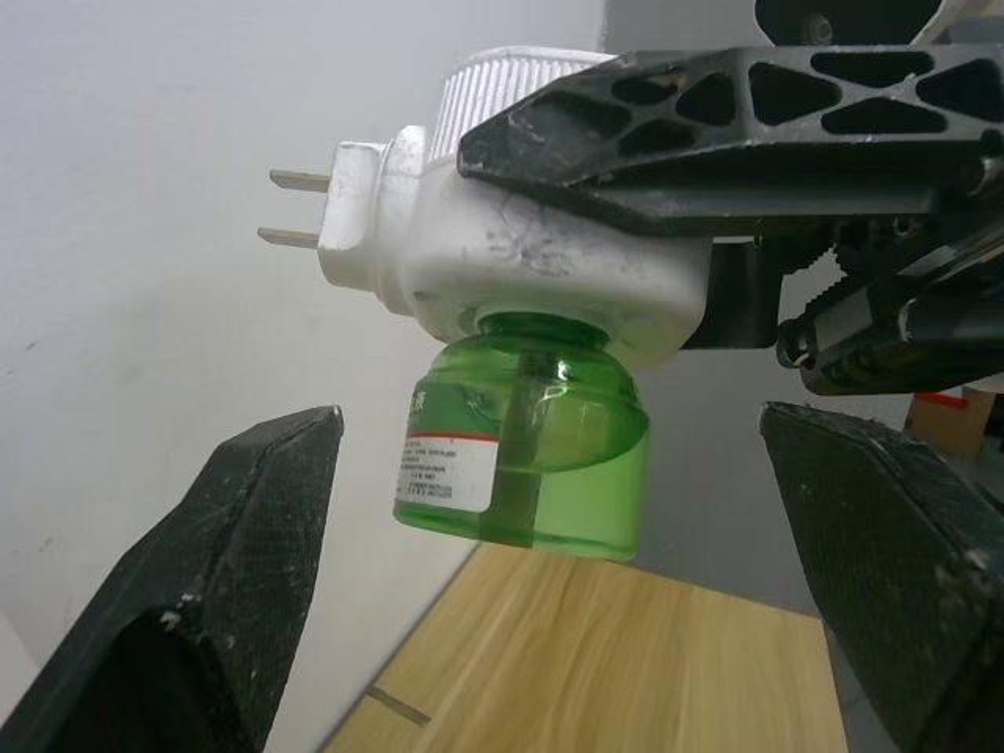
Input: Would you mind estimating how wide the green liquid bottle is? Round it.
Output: approx. 0.04m
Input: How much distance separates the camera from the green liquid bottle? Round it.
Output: approx. 0.09m
